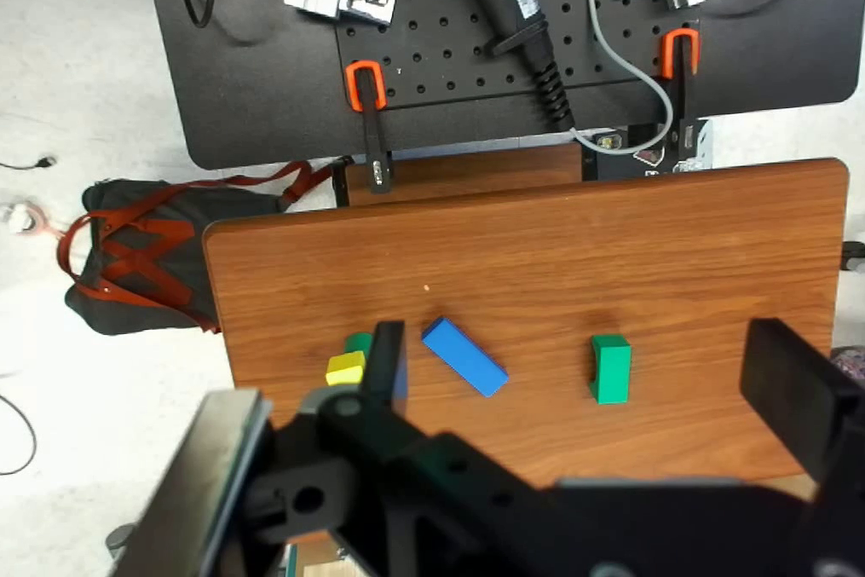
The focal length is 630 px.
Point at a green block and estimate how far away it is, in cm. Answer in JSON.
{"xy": [611, 345], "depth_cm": 60.6}
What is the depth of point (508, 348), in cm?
61.8
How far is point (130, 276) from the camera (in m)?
1.087
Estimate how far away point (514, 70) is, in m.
0.531
